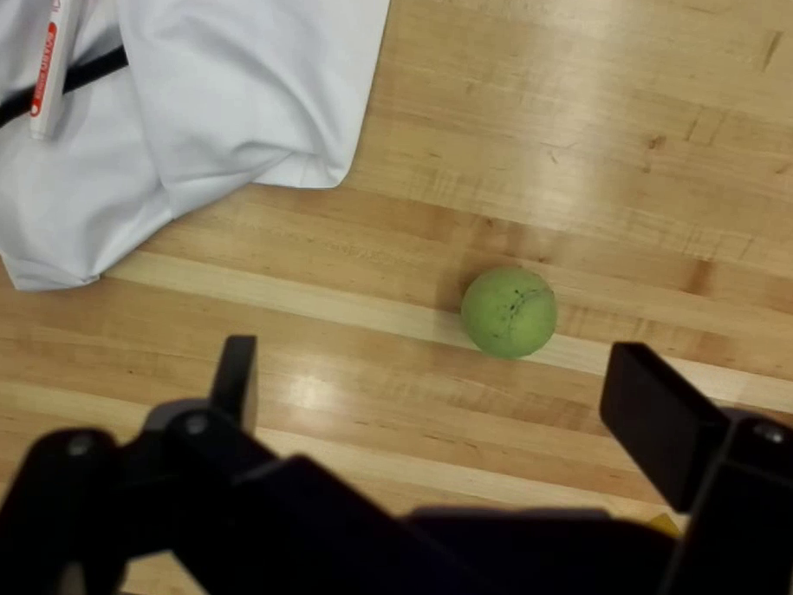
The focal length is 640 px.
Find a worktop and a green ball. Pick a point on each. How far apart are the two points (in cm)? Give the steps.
Worktop: pixel (631, 199), depth: about 45.6 cm
Green ball: pixel (510, 312), depth: about 42.6 cm
Gap in the image plane: about 12.5 cm
Depth gap = 45.6 - 42.6 = 3.0 cm
Distance = sqrt(gap in the image plane^2 + depth gap^2) = sqrt(12.5^2 + 3.0^2) = 12.9 cm
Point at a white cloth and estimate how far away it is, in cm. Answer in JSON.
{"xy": [249, 87], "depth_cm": 40.8}
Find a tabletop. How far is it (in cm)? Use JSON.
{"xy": [631, 157], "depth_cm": 44.6}
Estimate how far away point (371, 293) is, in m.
0.485
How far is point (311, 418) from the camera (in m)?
0.524
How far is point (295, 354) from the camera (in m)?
0.504
